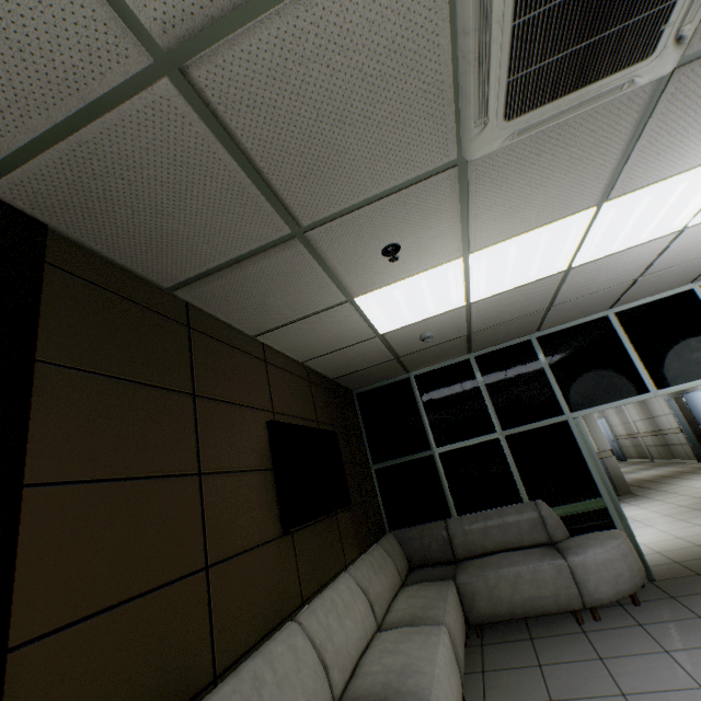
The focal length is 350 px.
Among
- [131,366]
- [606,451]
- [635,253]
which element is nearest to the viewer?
[131,366]

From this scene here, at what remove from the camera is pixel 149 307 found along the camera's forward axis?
217 centimetres

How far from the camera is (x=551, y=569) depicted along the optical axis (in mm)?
3768

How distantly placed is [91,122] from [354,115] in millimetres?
1028

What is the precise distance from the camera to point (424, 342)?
4242mm

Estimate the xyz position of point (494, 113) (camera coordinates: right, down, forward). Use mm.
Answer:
(662, -1090, 1610)

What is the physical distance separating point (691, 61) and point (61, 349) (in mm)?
3229

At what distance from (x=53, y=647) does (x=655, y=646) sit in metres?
4.30

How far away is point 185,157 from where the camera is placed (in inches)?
60.0

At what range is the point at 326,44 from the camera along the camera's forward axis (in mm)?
1260

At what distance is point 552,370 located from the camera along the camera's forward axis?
16.8 ft

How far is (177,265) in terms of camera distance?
7.02 ft

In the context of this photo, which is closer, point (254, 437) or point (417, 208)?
point (417, 208)

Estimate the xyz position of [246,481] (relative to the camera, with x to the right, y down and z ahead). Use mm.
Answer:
(-741, 937, 2510)

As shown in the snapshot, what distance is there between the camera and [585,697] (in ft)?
8.59

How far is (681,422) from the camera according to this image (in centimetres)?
1132

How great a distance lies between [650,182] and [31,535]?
12.9 feet

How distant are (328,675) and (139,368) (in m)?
2.22

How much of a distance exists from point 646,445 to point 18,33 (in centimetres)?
1871

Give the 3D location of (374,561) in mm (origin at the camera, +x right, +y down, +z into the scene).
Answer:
(259, 2323, 3861)

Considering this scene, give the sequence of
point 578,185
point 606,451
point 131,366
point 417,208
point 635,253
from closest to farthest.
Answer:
point 131,366 < point 417,208 < point 578,185 < point 635,253 < point 606,451

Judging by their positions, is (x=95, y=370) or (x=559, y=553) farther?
(x=559, y=553)

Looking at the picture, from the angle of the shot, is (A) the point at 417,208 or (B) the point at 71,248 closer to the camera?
(B) the point at 71,248
